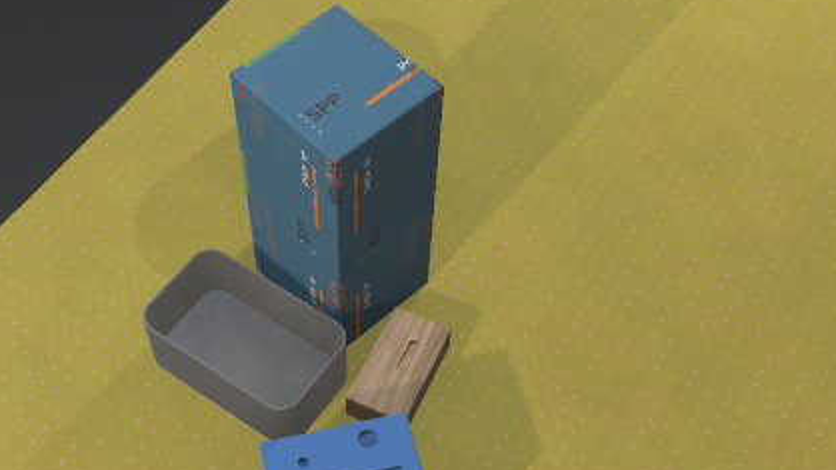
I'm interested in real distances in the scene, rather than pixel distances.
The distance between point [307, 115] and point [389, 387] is 188 mm.
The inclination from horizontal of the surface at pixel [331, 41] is 0°.
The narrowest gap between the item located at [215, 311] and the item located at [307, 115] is 6 mm.
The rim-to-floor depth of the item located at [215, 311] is 45 mm.
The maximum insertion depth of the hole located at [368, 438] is 6 mm.
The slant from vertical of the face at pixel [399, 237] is 0°.
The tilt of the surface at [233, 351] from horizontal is 0°.
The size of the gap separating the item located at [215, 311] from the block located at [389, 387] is 10 mm.
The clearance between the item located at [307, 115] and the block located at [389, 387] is 8 mm.
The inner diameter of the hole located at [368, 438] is 11 mm.
